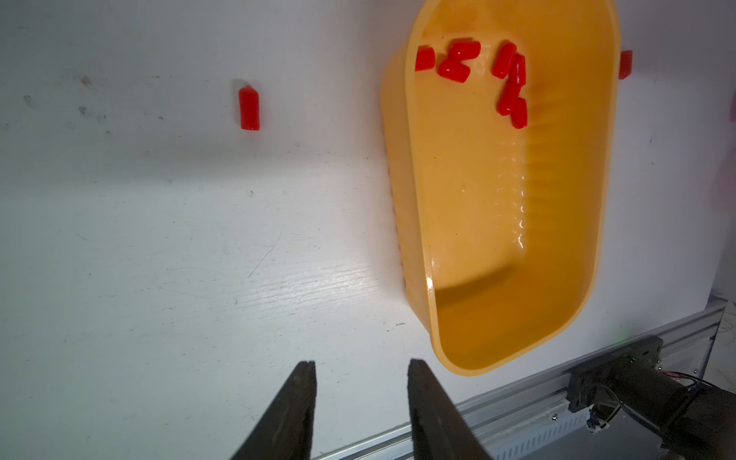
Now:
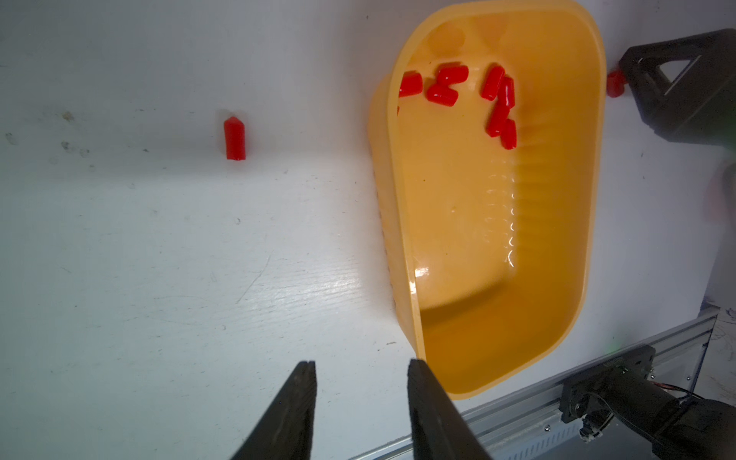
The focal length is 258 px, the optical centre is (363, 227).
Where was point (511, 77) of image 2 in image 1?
[522, 54]
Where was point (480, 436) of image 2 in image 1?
[486, 424]
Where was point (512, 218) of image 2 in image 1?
[522, 200]
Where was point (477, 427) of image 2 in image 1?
[484, 414]
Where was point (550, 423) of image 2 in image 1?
[557, 412]
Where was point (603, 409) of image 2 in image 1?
[611, 400]
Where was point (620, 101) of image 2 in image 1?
[629, 83]
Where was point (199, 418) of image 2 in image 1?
[210, 393]
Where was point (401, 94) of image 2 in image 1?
[414, 69]
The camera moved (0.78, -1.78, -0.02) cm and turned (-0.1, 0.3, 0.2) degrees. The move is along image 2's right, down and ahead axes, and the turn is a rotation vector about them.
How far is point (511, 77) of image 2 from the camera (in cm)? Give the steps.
Same point in image 1: (522, 54)
Lens distortion: small, but non-square pixels can throw off triangulation
Depth by eye ≈ 21.4 cm
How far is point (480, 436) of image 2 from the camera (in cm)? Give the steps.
Same point in image 1: (486, 424)
Lens distortion: small, but non-square pixels can throw off triangulation
Depth by eye ≈ 32.8 cm
